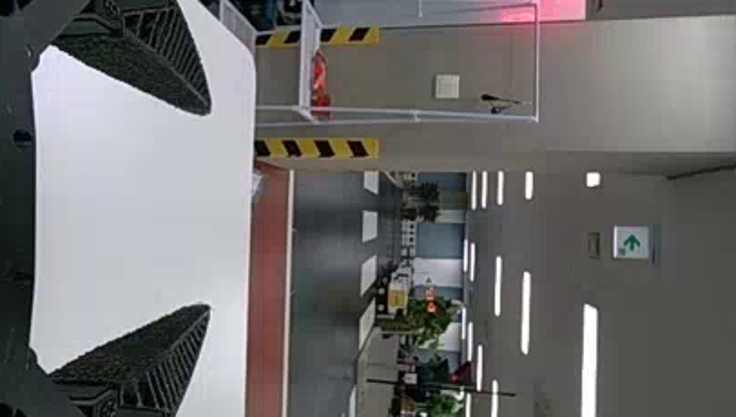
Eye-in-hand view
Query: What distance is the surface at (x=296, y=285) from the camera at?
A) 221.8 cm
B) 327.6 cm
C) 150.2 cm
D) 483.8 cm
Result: B) 327.6 cm
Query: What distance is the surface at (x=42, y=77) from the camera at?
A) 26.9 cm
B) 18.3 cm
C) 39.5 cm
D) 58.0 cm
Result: A) 26.9 cm
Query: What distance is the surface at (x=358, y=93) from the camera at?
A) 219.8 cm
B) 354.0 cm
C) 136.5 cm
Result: A) 219.8 cm
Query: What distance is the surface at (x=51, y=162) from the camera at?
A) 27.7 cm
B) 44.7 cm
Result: A) 27.7 cm
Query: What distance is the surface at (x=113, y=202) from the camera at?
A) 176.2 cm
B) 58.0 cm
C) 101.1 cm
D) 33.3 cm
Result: D) 33.3 cm
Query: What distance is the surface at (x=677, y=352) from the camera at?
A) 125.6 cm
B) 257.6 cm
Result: B) 257.6 cm
